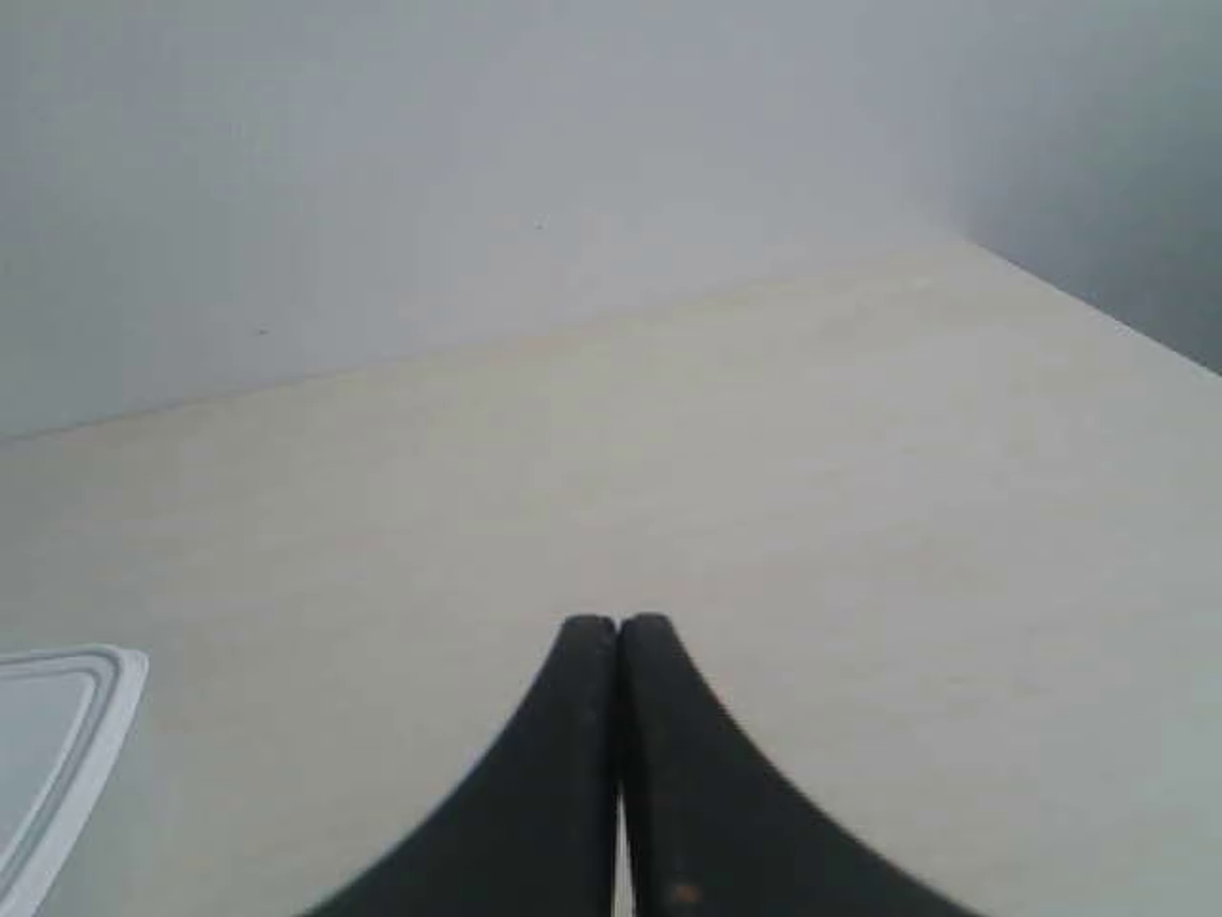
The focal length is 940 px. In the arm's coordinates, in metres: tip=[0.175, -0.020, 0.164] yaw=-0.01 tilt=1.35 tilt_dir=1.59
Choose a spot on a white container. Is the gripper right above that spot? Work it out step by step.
White container: at (48, 767)
Where the gripper would land: below the image
Error right in the image ≈ -0.233 m
Error up in the image ≈ 0.148 m
Image right, in the arm's axes = (cos(yaw), sin(yaw)) = (cos(-0.01), sin(-0.01)) = (1.000, -0.010)
Image up, in the arm's axes = (-sin(yaw), cos(yaw)) = (0.010, 1.000)
Move = error right × image right + error up × image up = -0.233 × (1.000, -0.010) + 0.148 × (0.010, 1.000) = (-0.232, 0.150) m
New position = tip + move = (0.175, -0.020) + (-0.232, 0.150) = (-0.057, 0.130) m
Distance to move = √((-0.232)² + 0.150²) = 0.276 m
Lined up (within 0.02 m)? 0.276 ≥ 0.02, so no
